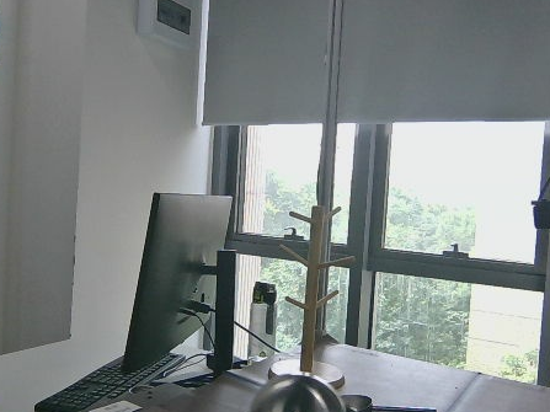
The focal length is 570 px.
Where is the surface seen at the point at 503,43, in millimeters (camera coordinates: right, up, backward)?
(924, 657, -2352)

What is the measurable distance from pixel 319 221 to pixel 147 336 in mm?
394

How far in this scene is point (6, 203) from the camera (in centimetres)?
243.4

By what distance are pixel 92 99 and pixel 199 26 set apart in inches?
34.47

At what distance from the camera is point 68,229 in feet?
7.650

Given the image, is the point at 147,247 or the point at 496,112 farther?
the point at 496,112

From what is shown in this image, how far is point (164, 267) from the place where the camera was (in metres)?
1.042

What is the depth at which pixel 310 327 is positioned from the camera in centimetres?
114.0

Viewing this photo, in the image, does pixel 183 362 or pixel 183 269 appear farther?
pixel 183 362

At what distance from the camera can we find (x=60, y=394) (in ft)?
3.913

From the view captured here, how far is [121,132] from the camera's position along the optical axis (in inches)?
99.78

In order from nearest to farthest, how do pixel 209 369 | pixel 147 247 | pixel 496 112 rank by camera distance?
pixel 147 247
pixel 209 369
pixel 496 112

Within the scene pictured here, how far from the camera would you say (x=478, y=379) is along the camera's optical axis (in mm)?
1213

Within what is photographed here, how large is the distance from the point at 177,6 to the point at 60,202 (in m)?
1.127

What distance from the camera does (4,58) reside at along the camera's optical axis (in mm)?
2390

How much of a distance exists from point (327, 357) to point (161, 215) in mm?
552

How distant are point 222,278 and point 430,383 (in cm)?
47.7

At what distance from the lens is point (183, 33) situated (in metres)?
2.839

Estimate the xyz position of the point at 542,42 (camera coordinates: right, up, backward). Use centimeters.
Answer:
(104.6, 64.2, -228.3)

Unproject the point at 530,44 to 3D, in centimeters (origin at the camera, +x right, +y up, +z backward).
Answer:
(101.2, 63.8, -230.3)

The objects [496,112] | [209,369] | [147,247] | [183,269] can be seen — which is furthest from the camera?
[496,112]

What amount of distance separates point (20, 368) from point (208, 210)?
637 millimetres

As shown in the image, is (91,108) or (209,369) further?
(91,108)
